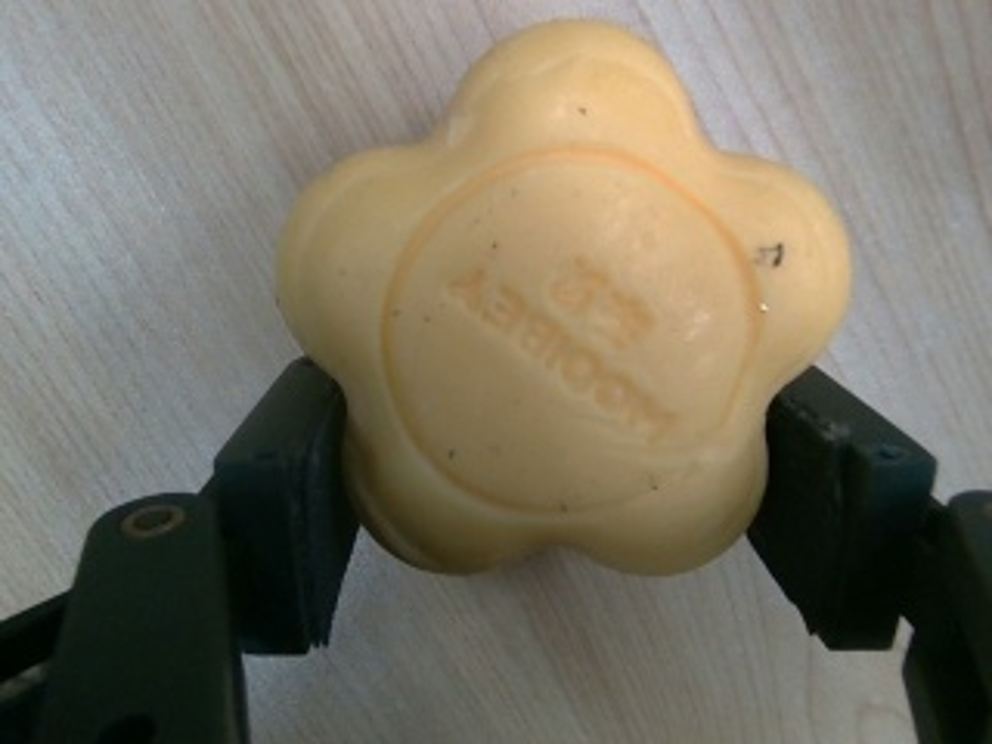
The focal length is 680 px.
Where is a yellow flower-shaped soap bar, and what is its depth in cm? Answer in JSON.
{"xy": [565, 277], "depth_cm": 6.6}
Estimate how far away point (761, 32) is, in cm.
9.6
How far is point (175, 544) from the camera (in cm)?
6.4
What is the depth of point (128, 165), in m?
0.098
